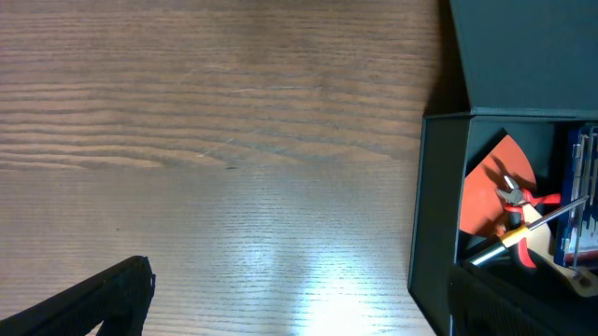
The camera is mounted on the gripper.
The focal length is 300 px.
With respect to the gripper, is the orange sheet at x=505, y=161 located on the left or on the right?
It's right for the orange sheet at x=505, y=161.
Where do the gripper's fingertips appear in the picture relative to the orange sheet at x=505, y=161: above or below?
In the picture, the gripper's fingertips are below the orange sheet at x=505, y=161.
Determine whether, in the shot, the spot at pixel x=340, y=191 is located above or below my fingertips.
The spot at pixel x=340, y=191 appears above the fingertips in the shot.
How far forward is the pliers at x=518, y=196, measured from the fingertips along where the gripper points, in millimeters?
157 mm along the approach axis.
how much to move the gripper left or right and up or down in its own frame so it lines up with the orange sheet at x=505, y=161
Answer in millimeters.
It's 192 mm to the right and 46 mm down in the gripper's frame.
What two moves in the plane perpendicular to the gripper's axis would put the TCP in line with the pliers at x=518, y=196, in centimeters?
The sideways and vertical offset from the gripper's axis to the pliers at x=518, y=196 is 19.1 cm to the right and 6.7 cm down.
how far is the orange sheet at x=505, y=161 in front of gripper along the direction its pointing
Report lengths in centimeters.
18.5 cm.
